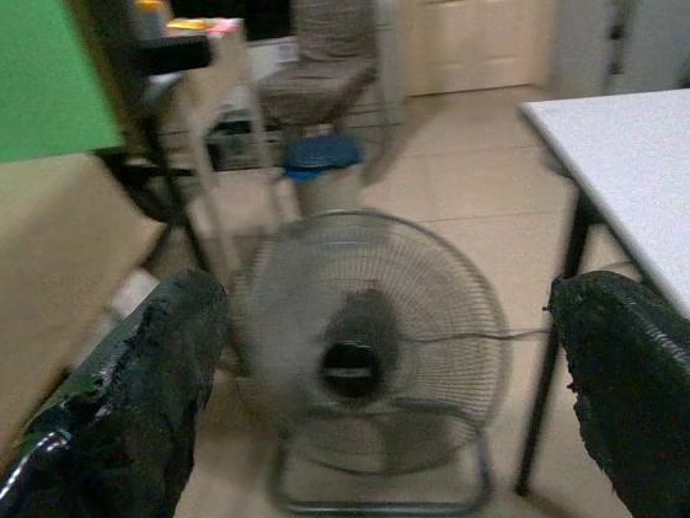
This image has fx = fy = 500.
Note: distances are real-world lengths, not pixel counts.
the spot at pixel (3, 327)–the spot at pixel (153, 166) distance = 17 in
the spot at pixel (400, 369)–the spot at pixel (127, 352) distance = 29 in
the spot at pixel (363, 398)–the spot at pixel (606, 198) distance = 19 in
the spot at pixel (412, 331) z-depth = 31 in
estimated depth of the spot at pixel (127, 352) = 3 in
